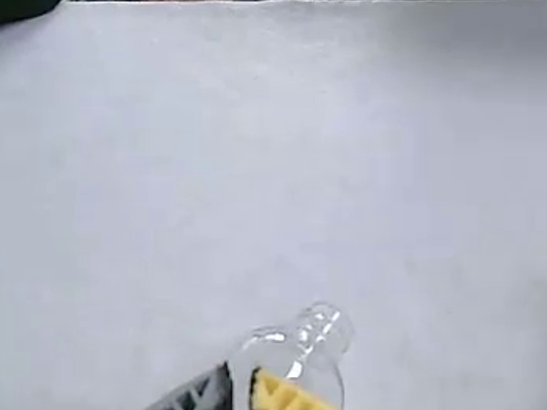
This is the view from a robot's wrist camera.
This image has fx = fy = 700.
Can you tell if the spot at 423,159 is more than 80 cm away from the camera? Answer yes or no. No.
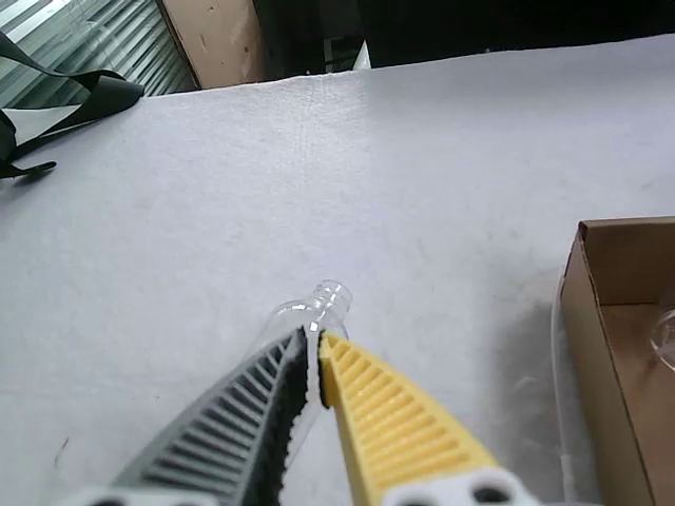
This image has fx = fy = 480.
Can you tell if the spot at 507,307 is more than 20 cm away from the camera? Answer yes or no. Yes.
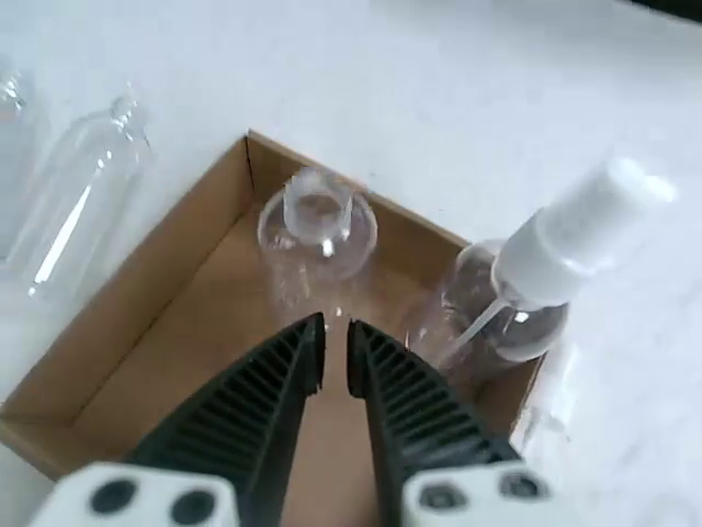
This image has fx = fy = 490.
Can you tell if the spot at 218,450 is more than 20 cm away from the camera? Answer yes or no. No.
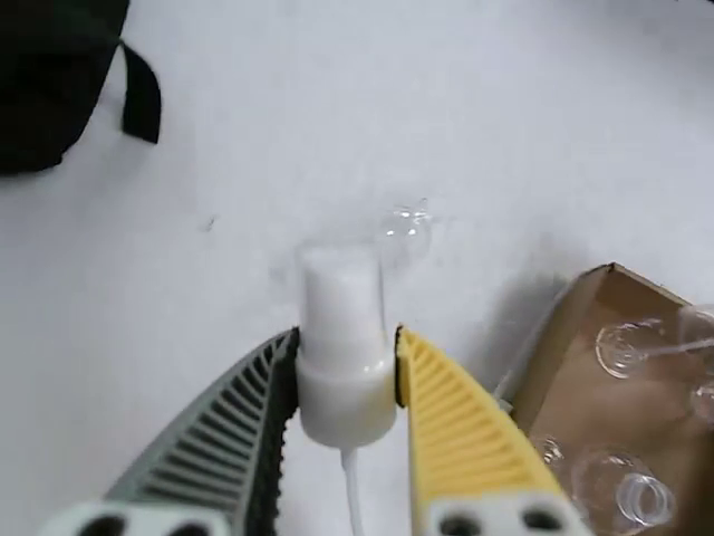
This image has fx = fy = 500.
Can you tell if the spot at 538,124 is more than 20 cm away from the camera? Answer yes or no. Yes.
